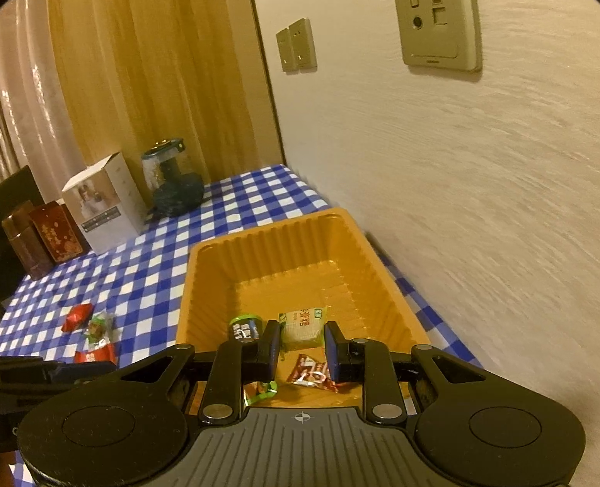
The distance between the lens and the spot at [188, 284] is 31 cm.
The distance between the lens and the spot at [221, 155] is 70 cm.
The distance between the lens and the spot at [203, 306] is 31 cm.
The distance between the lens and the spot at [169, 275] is 45 cm.
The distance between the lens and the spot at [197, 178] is 62 cm.
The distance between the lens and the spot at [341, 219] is 37 cm.
